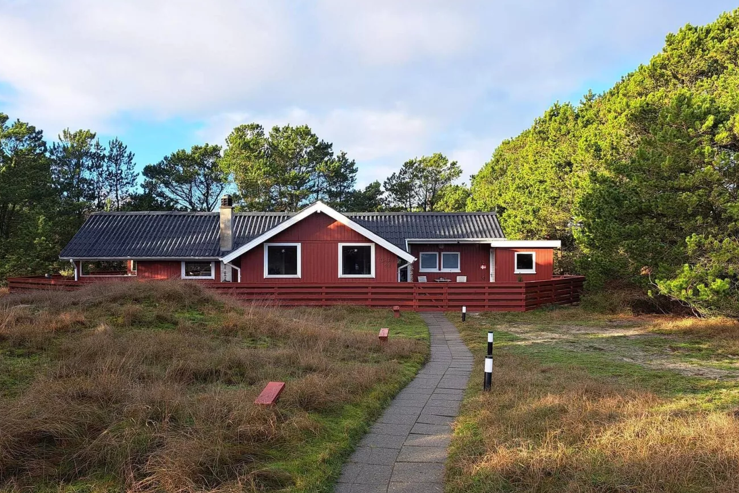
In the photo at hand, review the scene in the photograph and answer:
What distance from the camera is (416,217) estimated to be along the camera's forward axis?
95.1 feet

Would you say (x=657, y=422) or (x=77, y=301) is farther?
(x=77, y=301)

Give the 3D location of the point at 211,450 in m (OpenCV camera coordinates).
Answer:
(-1.37, 1.77, 4.35)

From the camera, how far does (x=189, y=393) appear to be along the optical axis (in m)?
6.11

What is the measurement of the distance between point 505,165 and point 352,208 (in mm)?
14411

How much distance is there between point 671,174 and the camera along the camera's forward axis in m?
15.5

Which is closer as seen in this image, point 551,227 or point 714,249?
point 714,249

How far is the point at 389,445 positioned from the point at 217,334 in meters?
6.28

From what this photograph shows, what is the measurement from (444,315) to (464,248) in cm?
789

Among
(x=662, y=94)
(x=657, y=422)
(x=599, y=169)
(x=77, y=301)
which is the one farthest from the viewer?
(x=599, y=169)

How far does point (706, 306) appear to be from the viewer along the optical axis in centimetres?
1443

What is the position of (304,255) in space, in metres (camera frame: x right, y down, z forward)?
(-2.95, 0.42, 22.86)

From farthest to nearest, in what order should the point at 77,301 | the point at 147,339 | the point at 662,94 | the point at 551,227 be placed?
the point at 551,227 > the point at 662,94 > the point at 77,301 > the point at 147,339

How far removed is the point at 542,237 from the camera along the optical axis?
3227 cm

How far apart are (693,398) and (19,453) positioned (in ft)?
25.5

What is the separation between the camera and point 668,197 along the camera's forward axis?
50.1ft

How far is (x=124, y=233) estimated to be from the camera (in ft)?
92.3

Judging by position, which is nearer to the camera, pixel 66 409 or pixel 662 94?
pixel 66 409

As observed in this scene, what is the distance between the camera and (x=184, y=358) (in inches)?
307

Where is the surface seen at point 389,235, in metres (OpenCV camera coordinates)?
(1.02, -0.55, 26.91)

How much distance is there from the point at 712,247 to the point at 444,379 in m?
10.5

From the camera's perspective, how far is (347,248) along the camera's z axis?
23.0 m

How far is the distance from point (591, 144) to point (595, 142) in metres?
0.26
